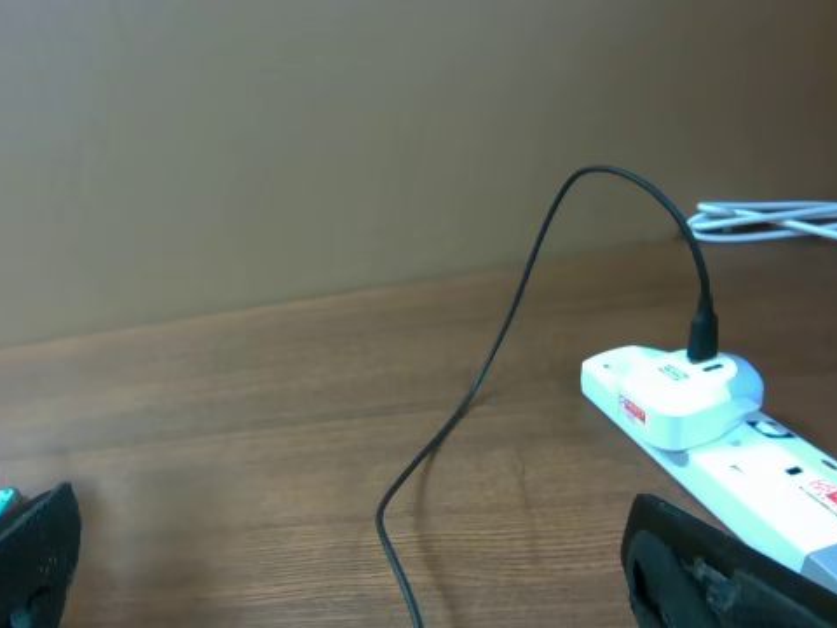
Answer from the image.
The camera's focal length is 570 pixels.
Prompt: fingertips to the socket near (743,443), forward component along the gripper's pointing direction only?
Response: roughly 6.6 inches

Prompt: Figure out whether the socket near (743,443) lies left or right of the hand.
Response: right

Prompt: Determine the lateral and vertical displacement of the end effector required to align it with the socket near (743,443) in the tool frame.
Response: right 8.0 inches; down 4.4 inches

